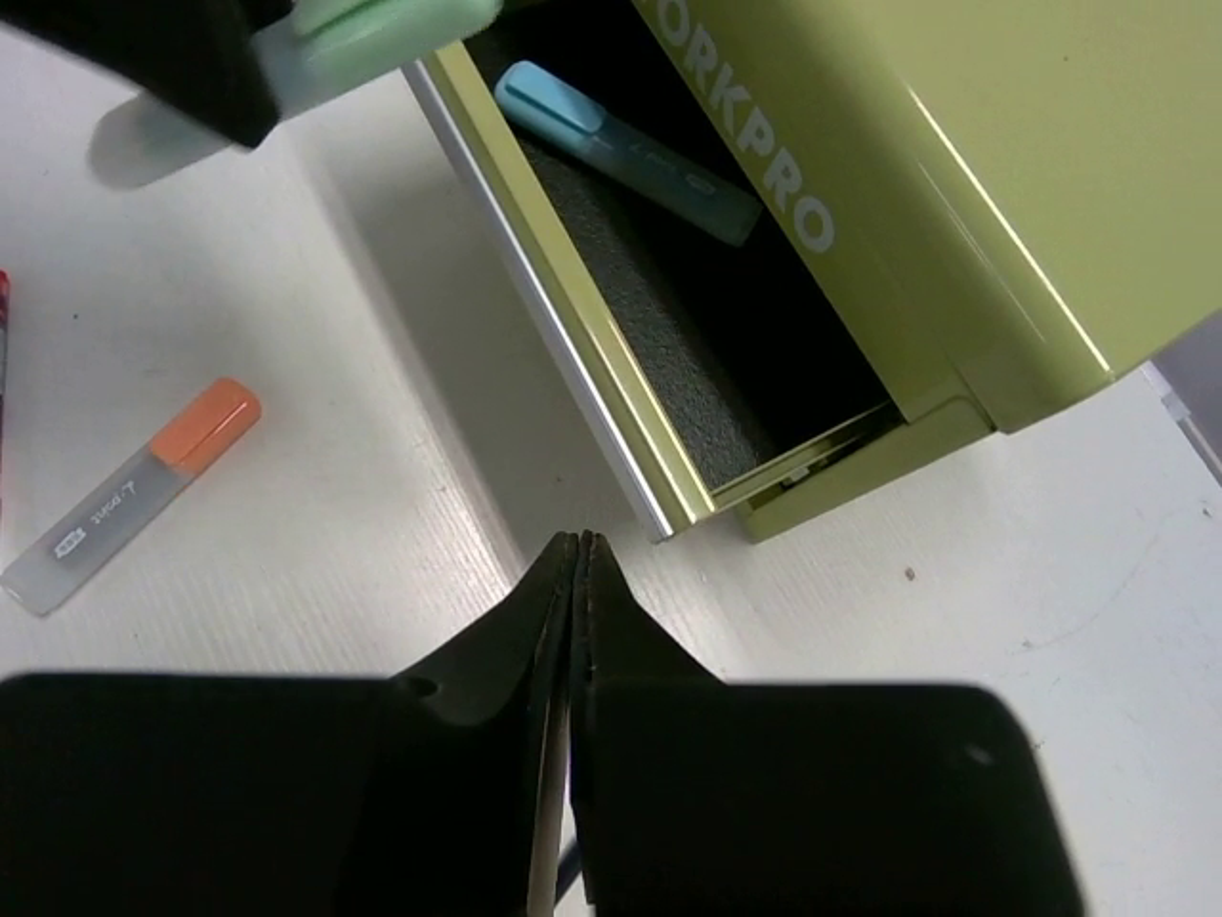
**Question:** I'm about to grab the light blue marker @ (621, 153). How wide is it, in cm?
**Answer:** I'd estimate 2.1 centimeters.

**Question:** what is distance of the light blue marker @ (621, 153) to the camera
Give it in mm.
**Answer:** The camera is 298 millimeters from the light blue marker @ (621, 153).

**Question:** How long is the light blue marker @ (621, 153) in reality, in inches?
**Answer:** 4.6 inches, roughly.

